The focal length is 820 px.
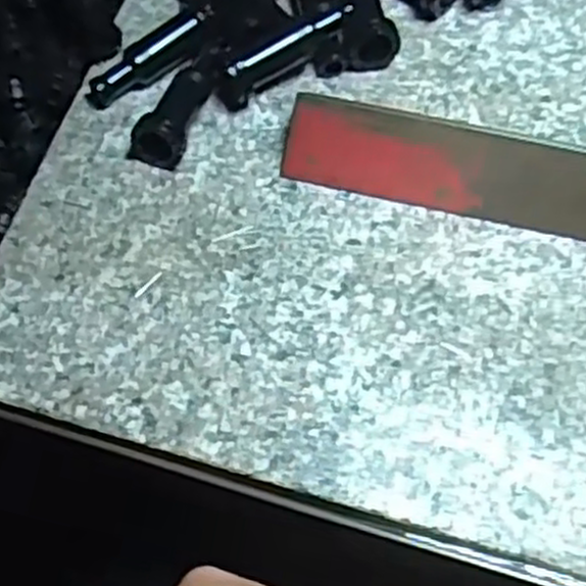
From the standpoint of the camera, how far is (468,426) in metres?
0.316

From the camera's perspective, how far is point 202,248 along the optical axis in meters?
0.351

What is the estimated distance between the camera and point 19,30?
1.328 feet

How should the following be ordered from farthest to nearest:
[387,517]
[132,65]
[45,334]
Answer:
1. [132,65]
2. [45,334]
3. [387,517]

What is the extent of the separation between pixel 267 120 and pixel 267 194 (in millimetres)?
42

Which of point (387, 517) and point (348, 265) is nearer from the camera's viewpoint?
point (387, 517)

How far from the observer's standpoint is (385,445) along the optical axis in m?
0.311

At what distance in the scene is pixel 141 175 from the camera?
37.0cm

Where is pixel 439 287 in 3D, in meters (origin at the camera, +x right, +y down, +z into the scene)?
(0.060, -0.002, 0.347)

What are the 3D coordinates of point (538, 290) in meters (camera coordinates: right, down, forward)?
(0.100, 0.000, 0.348)

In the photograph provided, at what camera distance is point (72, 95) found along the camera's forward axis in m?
0.390

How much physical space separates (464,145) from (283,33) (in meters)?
0.098

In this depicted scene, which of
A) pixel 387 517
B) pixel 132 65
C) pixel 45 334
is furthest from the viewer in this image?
pixel 132 65

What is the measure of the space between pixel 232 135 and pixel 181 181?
34 millimetres

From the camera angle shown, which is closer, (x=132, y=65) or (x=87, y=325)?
(x=87, y=325)

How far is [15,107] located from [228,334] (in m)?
0.154

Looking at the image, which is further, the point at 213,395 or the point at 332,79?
the point at 332,79

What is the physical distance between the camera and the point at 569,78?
1.341 feet

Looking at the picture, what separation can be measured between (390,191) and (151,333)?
0.122 metres

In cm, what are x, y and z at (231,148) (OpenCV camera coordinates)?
(-2.9, -6.5, 37.9)

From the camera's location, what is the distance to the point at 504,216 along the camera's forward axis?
14.29 inches

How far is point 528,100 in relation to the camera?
0.401 metres
